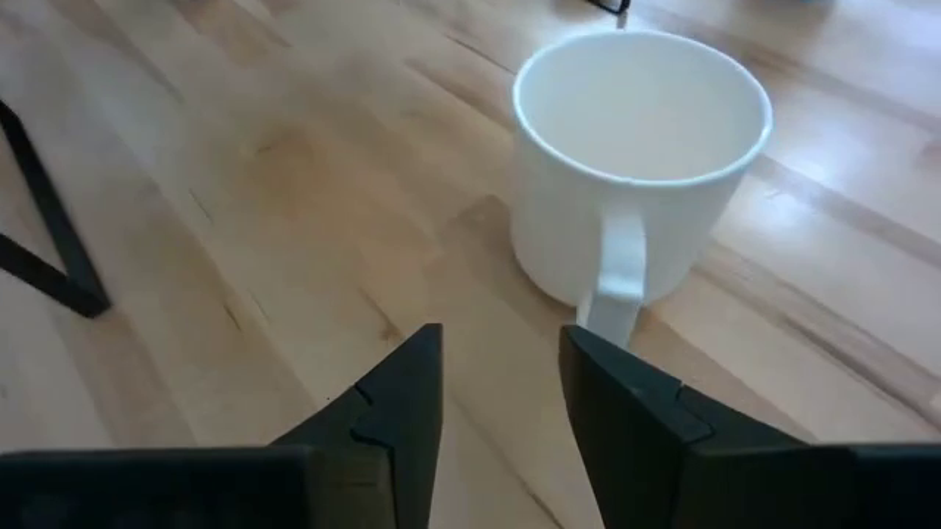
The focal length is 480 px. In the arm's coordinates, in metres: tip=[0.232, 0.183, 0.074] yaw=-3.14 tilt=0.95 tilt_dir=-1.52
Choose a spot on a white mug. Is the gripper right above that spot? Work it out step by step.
White mug: pixel (641, 109)
Where the gripper would land: (511, 440)
Offset right in the image ≈ 0.059 m
Offset up in the image ≈ 0.116 m
Image right, in the arm's axes = (cos(yaw), sin(yaw)) = (cos(-3.14), sin(-3.14)) = (-1.000, -0.002)
Image up, in the arm's axes = (-sin(yaw), cos(yaw)) = (0.002, -1.000)
Move = offset right × image right + offset up × image up = 0.059 × (-1.000, -0.002) + 0.116 × (0.002, -1.000) = (-0.059, -0.116) m
Target = tip + move = (0.232, 0.183) + (-0.059, -0.116) = (0.173, 0.067) m
Length of the move = √((-0.059)² + (-0.116)²) = 0.130 m
Lined up (within 0.02 m)? 0.130 ≥ 0.02, so no
